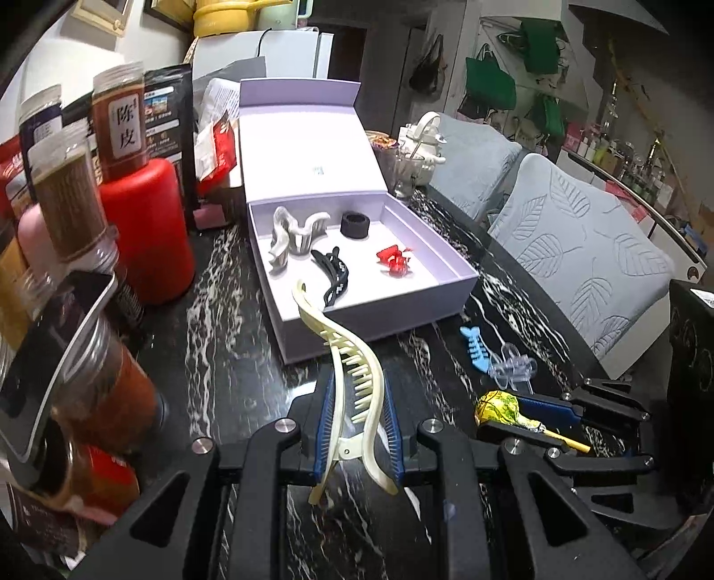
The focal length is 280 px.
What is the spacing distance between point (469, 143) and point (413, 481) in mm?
980

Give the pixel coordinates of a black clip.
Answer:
(333, 275)

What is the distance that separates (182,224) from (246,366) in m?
0.175

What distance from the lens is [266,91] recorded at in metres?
0.354

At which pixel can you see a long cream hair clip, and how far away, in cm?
(346,353), 12.6 cm

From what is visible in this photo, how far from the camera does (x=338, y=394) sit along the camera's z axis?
10.5 cm

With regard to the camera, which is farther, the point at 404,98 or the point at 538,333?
the point at 404,98

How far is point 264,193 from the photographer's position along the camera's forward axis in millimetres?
344

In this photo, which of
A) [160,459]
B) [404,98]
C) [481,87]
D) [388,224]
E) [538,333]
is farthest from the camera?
[404,98]

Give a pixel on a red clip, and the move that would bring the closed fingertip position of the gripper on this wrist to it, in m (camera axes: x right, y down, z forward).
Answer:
(393, 261), offset (0.049, -0.087, 0.217)

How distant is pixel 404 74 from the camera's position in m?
2.180

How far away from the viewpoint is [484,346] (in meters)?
0.287

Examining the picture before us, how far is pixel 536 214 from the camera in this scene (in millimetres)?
492

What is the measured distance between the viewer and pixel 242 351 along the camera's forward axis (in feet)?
0.800

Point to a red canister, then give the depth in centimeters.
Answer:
(143,232), 20.1 centimeters

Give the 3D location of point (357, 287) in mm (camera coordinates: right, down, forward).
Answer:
(2, -18, 326)

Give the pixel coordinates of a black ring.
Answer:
(355, 224)

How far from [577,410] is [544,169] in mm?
586

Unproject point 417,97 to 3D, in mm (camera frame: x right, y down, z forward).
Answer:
(541, -1805, 1873)

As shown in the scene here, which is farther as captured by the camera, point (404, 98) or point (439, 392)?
point (404, 98)

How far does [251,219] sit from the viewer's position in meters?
0.315

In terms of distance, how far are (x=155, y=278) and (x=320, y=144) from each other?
320 millimetres

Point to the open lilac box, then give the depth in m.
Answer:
[379, 319], 0.257 m
